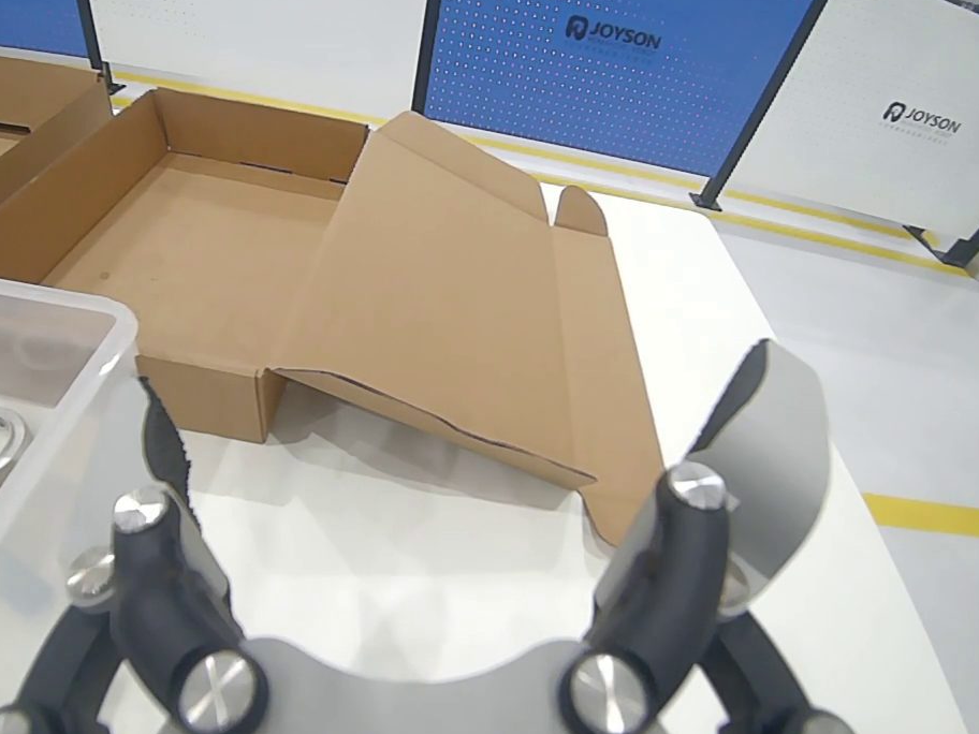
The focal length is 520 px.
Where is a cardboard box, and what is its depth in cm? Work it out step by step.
Position in the image: (422, 293)
Opposite edges: (14, 195), (638, 361)
Size in pixels = sqrt((638 - 14)**2 + (361 - 195)**2) = 646 px
Actual size ~ 47.9 cm
Distance from the camera = focal length * actual size / size in pixels = 520 * 47.9 / 646 = 38.6 cm
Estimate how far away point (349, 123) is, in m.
0.487
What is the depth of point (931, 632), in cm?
107.3
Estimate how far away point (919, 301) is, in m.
2.091
